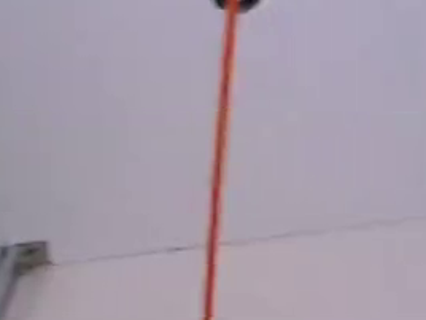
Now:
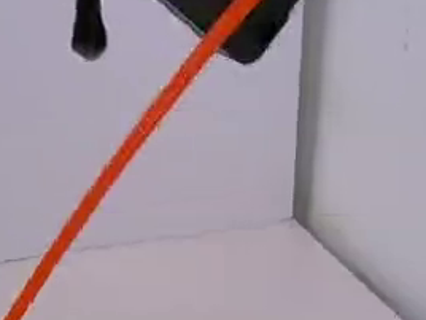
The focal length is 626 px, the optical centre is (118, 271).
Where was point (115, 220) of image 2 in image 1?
[284, 210]
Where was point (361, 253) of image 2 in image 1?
out of view
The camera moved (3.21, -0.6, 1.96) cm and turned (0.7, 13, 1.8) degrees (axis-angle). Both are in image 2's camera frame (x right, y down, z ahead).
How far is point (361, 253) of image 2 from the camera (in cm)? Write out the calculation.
Match in image 1: out of view, so can't triangulate
Depth by eye ≈ 81.0 cm
